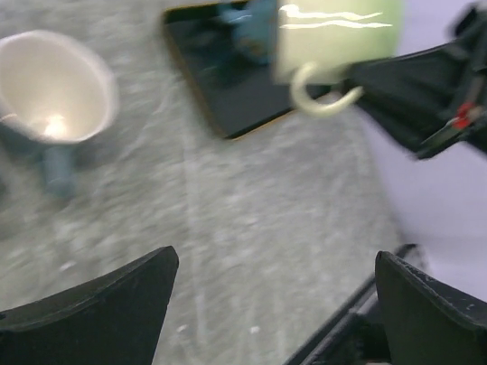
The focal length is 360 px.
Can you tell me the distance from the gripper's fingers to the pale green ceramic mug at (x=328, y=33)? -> roughly 18.0 cm
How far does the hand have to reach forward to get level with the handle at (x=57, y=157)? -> roughly 11.8 cm
